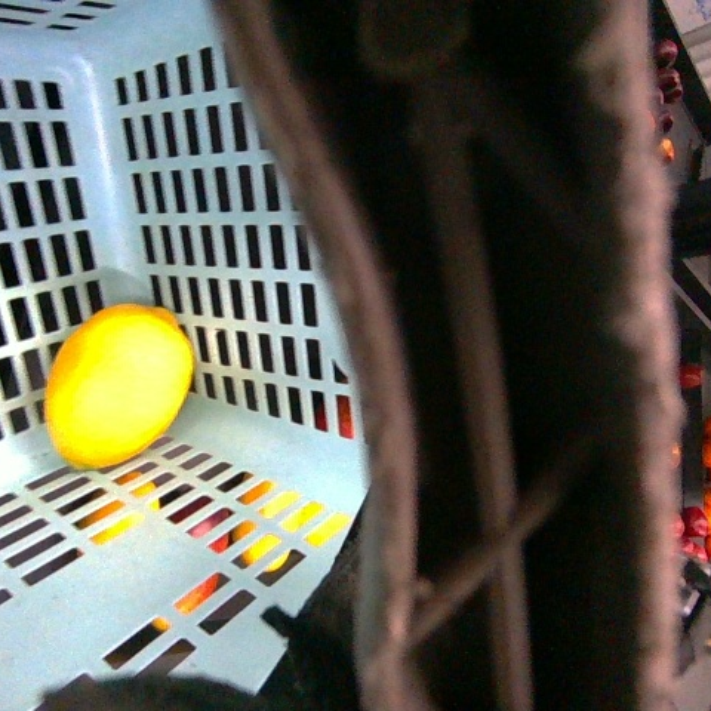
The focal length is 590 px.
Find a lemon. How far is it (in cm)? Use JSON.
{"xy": [122, 371], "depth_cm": 26.6}
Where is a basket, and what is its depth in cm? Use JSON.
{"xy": [76, 162], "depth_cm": 28.4}
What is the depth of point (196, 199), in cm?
28.4
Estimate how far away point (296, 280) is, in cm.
26.9
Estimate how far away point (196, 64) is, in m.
0.257
